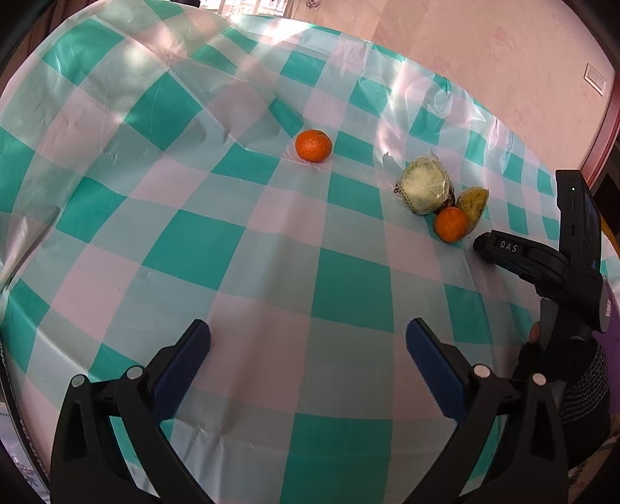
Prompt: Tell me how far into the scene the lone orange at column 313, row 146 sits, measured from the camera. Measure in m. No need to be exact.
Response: 0.24 m.

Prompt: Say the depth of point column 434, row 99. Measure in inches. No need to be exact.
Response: 12 in.

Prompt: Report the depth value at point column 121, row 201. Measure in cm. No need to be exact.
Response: 15 cm.

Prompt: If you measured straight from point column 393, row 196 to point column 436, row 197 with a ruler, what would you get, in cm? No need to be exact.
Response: 5 cm.

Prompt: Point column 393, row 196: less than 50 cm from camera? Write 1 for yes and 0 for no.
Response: 1

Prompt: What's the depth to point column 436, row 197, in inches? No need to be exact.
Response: 8 in.

